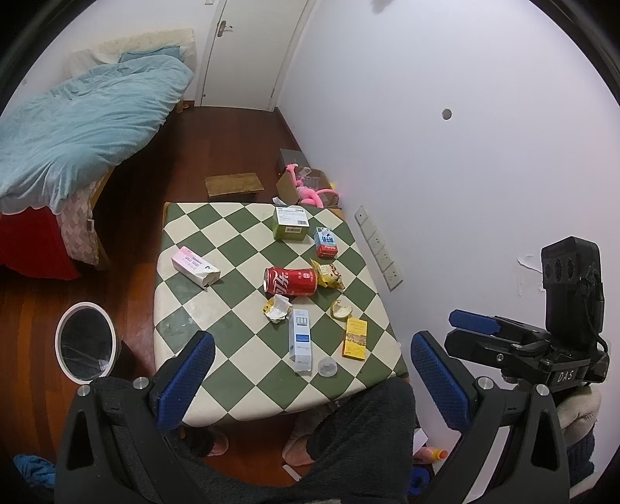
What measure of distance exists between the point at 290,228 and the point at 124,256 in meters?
0.84

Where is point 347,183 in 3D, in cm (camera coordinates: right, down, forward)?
(19.1, -43.9, 124.5)

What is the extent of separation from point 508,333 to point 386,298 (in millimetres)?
872

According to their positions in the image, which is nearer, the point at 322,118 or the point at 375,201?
the point at 375,201

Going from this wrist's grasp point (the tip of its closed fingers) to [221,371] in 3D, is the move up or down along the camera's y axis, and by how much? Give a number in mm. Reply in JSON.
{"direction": "down", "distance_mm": 174}

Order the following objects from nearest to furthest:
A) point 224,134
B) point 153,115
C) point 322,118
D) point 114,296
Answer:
point 114,296
point 153,115
point 322,118
point 224,134

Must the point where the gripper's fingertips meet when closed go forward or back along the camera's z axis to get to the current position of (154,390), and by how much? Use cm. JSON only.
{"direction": "back", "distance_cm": 6.6}

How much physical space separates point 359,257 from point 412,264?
31.0 cm

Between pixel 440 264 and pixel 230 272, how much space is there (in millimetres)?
691

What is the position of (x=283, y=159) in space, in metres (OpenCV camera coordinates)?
(-0.209, -0.733, 1.561)

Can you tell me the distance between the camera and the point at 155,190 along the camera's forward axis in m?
1.11

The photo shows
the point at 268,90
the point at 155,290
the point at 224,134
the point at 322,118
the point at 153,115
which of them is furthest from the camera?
the point at 268,90

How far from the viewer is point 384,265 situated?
1.02 meters

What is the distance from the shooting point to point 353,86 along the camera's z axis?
1.09 metres

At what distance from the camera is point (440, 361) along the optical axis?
82 mm

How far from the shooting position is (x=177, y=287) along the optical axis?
0.46 metres

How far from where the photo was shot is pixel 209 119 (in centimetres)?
181.3

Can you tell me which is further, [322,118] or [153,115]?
[322,118]

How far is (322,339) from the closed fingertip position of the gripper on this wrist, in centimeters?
40.8

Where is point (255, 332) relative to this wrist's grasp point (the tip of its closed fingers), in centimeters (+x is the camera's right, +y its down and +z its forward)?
(-12.0, 11.0, 34.3)

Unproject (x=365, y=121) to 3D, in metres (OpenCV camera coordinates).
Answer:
(0.272, -0.739, 1.058)

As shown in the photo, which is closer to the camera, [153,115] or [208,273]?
[208,273]

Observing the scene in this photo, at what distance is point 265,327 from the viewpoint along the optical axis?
1.598 ft

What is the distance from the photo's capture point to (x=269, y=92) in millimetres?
2144

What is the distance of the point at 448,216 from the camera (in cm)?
72.2

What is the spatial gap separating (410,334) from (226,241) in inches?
30.79

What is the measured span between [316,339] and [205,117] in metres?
2.31
